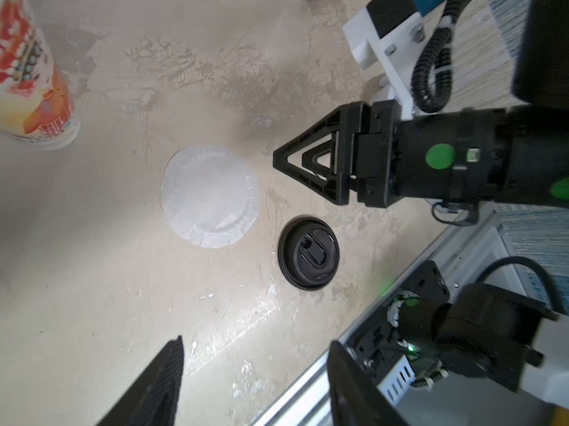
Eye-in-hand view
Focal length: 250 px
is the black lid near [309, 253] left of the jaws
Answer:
no
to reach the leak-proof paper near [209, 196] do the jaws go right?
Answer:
no
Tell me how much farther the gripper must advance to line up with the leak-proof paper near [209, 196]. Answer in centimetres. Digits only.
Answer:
20.6
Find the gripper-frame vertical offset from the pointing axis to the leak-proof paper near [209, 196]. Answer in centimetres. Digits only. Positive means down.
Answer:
2.4
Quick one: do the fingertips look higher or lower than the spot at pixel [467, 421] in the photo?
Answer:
higher
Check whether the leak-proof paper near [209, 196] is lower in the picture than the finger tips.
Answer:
no
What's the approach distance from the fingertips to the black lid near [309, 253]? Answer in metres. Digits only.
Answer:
0.198
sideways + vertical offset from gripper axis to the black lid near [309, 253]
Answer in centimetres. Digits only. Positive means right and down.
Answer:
(6.8, 9.5)
